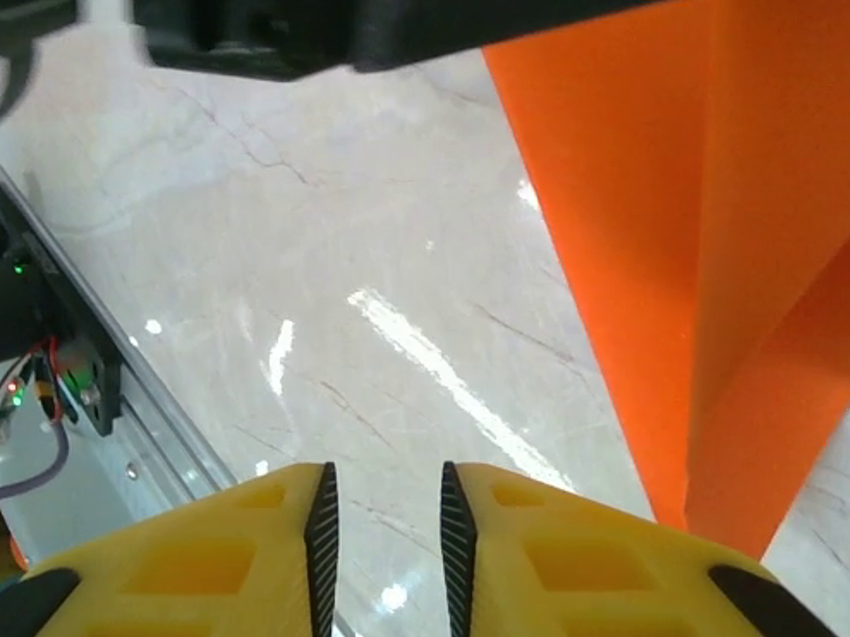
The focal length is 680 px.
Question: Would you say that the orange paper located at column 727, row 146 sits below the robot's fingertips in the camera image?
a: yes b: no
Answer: b

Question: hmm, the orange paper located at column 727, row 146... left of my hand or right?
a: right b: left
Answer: a

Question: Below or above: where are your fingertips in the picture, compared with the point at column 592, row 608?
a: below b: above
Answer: b

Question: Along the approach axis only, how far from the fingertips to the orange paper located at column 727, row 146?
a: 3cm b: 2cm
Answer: a

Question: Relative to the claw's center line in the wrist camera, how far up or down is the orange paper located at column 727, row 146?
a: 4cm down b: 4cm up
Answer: b

